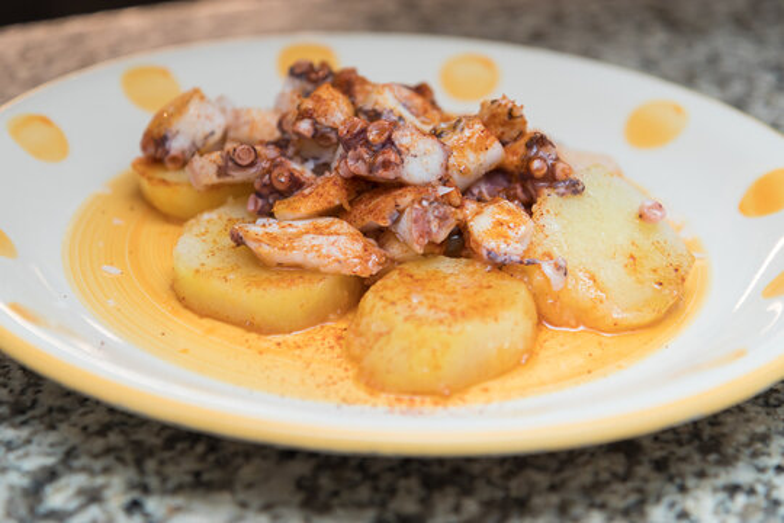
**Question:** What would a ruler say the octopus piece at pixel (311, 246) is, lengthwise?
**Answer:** Approx. 0.045 m.

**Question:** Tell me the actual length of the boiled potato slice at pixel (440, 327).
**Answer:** Approx. 0.052 m.

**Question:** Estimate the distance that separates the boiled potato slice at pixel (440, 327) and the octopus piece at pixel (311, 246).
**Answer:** Approx. 0.050 m.

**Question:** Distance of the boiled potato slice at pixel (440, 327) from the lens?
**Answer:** Approx. 0.361 m.

